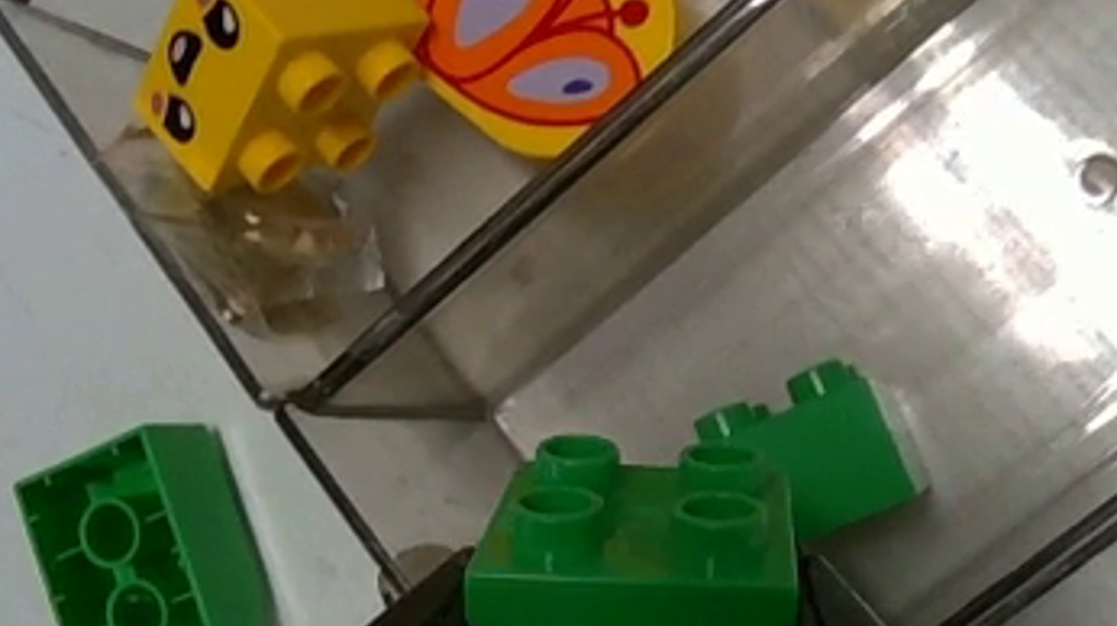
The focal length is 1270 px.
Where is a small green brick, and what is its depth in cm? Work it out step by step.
Pixel: (146, 550)
Edge pixels: (51, 597), (246, 529)
Size in the image = √((246 − 51)² + (597 − 529)²) = 207 px
Physical size ≈ 3.8 cm
Distance from the camera = focal length × physical size / size in the image = 1270 × 3.8 / 207 = 23.3 cm
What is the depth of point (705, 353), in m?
0.226
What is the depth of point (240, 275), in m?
0.187
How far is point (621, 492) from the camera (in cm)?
13.7
